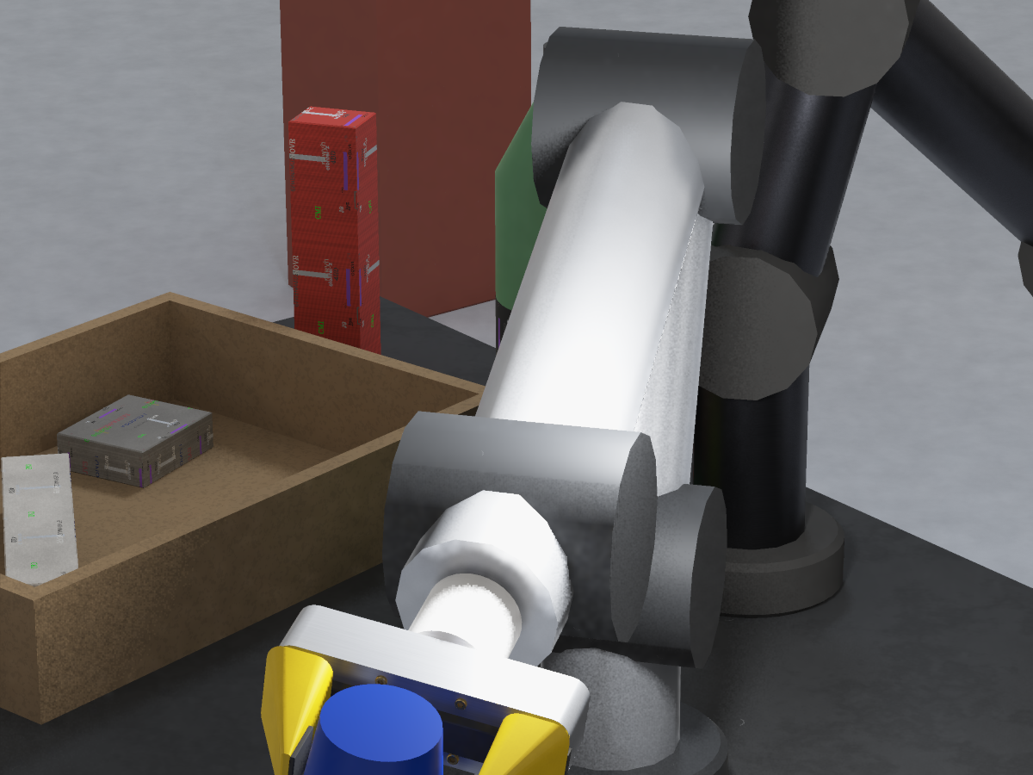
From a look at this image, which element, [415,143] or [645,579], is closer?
[645,579]

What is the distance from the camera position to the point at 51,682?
183.1cm

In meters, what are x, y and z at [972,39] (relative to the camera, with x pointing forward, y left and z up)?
(6.012, -0.822, 0.628)

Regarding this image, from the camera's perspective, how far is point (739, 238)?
1.90 metres

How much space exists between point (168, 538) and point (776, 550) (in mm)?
358

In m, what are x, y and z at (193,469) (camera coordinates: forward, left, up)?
(2.164, 0.210, -0.053)

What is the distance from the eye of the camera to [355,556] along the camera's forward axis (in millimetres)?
2012

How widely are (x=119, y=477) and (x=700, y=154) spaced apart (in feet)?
2.06

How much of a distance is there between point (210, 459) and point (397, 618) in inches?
10.71

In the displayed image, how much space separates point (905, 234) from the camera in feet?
16.35

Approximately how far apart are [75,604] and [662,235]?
436mm

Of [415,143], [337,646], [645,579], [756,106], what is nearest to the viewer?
[337,646]

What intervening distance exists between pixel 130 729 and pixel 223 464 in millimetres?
372

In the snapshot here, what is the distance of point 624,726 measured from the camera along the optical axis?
169.6 centimetres

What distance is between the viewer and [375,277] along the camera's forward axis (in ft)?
7.51

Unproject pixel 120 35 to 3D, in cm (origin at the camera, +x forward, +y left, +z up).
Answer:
(605.7, 71.9, 63.9)

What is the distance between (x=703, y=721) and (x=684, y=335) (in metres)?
0.22

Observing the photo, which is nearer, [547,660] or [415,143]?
[547,660]

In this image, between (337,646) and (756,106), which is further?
(756,106)

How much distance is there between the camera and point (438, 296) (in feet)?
15.26

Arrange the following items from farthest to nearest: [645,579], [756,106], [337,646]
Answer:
[756,106]
[645,579]
[337,646]

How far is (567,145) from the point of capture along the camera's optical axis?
1.67 metres

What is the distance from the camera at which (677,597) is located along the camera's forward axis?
1.65m
